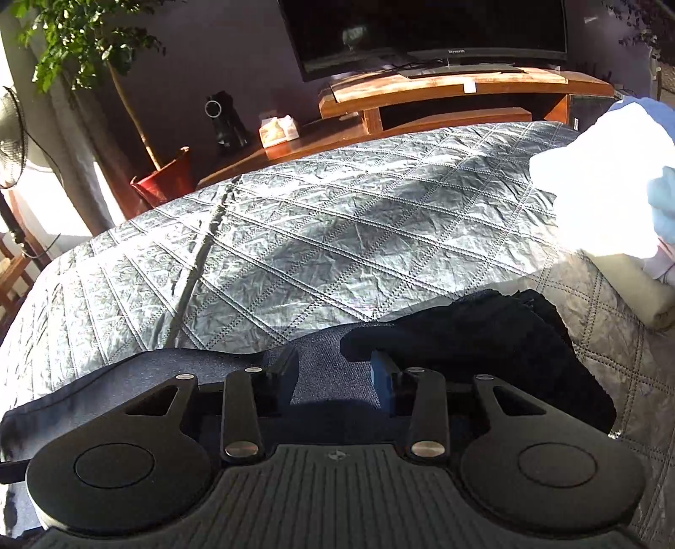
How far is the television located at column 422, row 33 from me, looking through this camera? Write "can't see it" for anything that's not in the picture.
30.9 inches

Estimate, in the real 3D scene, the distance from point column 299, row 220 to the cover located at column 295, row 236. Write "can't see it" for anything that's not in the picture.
1.1 inches

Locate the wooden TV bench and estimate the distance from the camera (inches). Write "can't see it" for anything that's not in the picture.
column 443, row 93, 31.5 inches

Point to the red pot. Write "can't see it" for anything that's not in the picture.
column 165, row 178

